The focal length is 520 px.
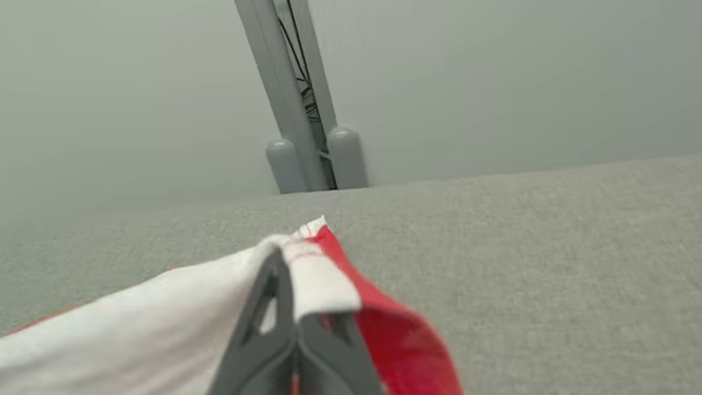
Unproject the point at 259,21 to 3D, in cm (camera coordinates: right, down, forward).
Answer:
(-9.7, -18.4, 54.7)

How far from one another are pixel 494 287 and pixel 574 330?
0.129ft

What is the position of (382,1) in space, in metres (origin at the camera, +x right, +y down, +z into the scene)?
(0.030, -0.192, 0.526)

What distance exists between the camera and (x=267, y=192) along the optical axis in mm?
679

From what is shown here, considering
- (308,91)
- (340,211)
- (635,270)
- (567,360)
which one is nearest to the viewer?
(567,360)

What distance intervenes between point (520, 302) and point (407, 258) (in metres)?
0.061

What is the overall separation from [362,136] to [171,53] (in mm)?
237

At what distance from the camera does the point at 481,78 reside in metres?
0.567

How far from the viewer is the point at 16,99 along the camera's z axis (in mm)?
618

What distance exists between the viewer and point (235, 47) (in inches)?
22.11

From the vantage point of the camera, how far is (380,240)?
0.288 m

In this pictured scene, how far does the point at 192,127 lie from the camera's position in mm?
628

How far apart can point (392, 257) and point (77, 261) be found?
214 mm

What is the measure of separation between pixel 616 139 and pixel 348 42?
312mm

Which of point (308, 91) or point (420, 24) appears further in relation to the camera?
point (308, 91)

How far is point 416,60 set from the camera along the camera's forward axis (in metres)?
0.560

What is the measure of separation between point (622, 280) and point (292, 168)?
455 millimetres

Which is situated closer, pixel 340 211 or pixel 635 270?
pixel 635 270

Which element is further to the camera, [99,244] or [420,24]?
[420,24]

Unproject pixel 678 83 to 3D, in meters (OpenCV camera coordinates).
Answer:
(0.327, -0.113, 0.550)

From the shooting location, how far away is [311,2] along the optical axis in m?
0.531

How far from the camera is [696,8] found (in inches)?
19.92

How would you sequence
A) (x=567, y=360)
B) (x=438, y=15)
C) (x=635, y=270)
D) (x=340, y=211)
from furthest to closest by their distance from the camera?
(x=438, y=15)
(x=340, y=211)
(x=635, y=270)
(x=567, y=360)
